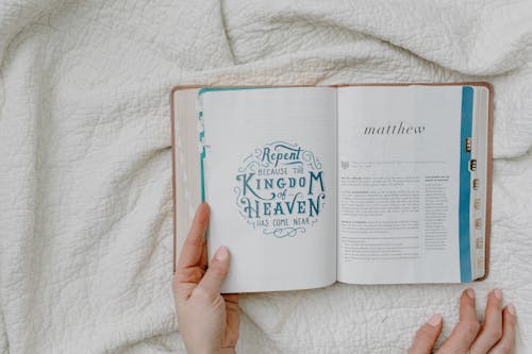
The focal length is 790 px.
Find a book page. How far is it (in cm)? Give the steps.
Location: (271, 185)
Edges: (263, 89), (282, 289)
Size in pixels = √((282 − 263)² + (289 − 89)²) = 201 px
True size ≈ 21.9 cm
Depth = focal length × true size / size in pixels = 790 × 21.9 / 201 = 86.1 cm
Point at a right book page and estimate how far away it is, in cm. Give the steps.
Location: (403, 185)
Edges: (403, 281), (405, 87)
Size in pixels = √((405 − 403)² + (281 − 87)²) = 194 px
True size ≈ 21.6 cm
Depth = focal length × true size / size in pixels = 790 × 21.6 / 194 = 88.0 cm
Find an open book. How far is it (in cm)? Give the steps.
Location: (337, 182)
Edges: (175, 175), (487, 188)
Size in pixels = √((487 − 175)² + (188 − 175)²) = 312 px
True size ≈ 34.5 cm
Depth = focal length × true size / size in pixels = 790 × 34.5 / 312 = 87.4 cm
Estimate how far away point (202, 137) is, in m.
0.855
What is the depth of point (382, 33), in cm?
87.9
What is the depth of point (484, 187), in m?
0.894
